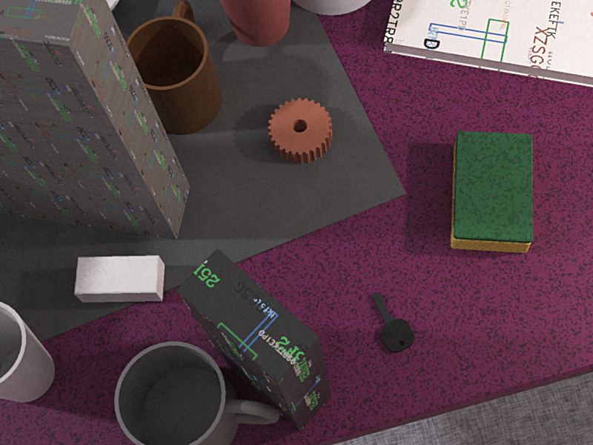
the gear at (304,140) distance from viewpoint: 789 mm
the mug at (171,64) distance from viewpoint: 838 mm
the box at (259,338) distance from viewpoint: 555 mm
